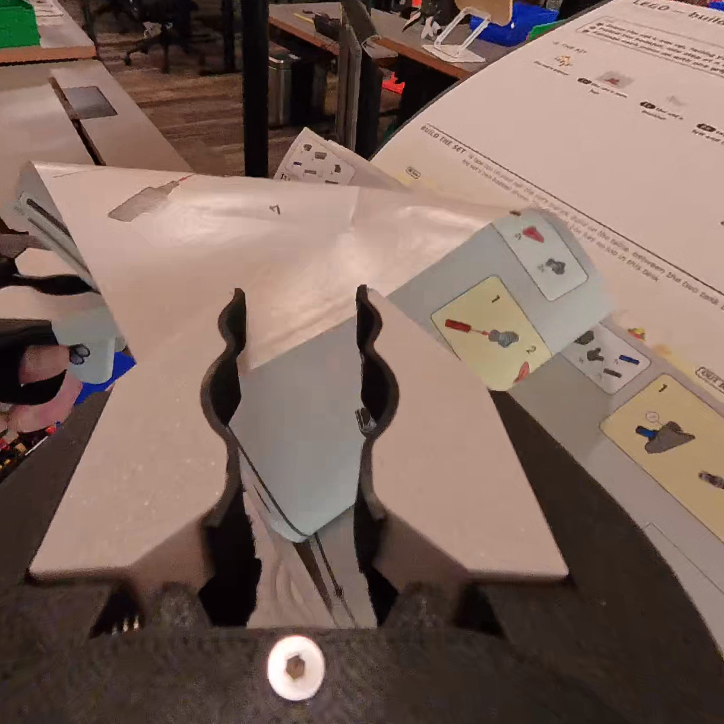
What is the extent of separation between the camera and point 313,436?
256mm

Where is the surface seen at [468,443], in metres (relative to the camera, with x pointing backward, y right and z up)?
(-0.085, 0.017, -0.014)

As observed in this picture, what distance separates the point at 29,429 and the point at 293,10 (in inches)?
121.25

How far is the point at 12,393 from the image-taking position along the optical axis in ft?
0.74

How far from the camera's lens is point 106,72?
1342 millimetres

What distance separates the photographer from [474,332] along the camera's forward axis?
21.9 centimetres

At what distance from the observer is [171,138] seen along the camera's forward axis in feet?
9.44

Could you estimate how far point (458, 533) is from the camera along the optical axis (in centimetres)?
7.1

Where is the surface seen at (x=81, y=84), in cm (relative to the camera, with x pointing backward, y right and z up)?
(-124.7, -81.1, 80.3)

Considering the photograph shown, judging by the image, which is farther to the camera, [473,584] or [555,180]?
[555,180]

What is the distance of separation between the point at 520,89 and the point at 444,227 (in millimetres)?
219

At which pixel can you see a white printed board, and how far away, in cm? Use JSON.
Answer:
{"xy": [657, 151], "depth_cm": 28.1}

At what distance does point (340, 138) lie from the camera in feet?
2.20

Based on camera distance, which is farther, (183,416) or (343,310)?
(343,310)

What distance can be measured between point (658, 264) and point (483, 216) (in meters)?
0.11

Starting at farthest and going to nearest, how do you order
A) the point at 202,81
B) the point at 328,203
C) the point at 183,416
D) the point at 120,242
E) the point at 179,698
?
1. the point at 202,81
2. the point at 328,203
3. the point at 120,242
4. the point at 183,416
5. the point at 179,698

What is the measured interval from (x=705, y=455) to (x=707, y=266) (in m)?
0.09

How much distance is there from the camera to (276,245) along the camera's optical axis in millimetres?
156
